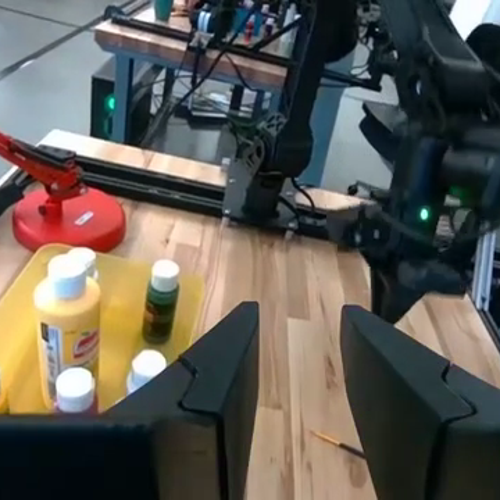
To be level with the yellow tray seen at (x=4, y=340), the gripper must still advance 29 cm.
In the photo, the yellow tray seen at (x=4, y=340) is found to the left of the gripper.
